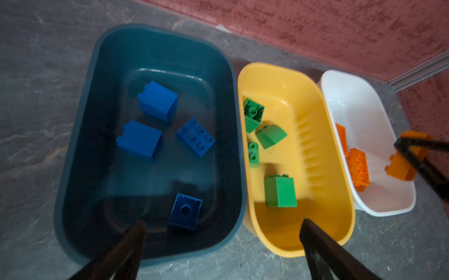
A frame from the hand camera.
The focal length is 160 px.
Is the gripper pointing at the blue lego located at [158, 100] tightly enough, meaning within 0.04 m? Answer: No
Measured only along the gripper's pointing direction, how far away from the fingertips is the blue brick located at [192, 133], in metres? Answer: 0.140 m
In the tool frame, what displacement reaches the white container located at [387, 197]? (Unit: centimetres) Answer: 30.6 cm right; 13.4 cm down; 14.9 cm forward
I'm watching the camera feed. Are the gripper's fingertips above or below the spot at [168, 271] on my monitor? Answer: Above
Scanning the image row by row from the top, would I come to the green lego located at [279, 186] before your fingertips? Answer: Yes
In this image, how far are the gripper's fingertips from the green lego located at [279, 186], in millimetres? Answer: 156 mm
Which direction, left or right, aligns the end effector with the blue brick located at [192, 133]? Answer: Left
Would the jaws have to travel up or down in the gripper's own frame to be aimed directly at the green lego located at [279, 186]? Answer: Down
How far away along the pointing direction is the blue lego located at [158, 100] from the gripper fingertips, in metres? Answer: 0.146 m
